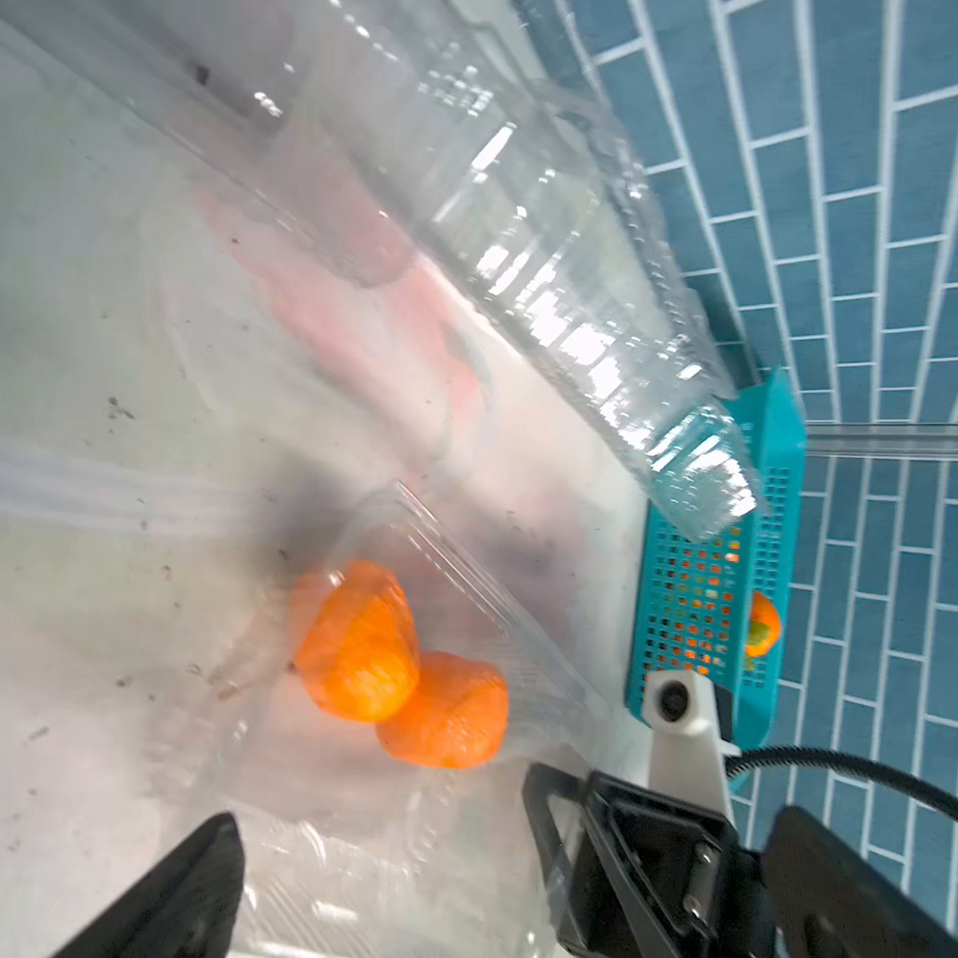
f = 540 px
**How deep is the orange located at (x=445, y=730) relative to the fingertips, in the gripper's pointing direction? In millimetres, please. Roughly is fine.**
Approximately 84 millimeters.

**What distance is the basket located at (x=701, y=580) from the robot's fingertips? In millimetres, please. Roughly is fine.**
It's 422 millimeters.

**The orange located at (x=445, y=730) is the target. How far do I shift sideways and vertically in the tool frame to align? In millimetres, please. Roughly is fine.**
Shift 24 millimeters left and 75 millimeters down.

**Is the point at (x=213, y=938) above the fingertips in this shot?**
No.

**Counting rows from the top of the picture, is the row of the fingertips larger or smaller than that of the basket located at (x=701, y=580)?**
The row number is larger for the fingertips.

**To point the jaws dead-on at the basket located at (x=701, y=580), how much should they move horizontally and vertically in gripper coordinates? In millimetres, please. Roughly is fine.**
Go 173 millimeters right and 183 millimeters down.

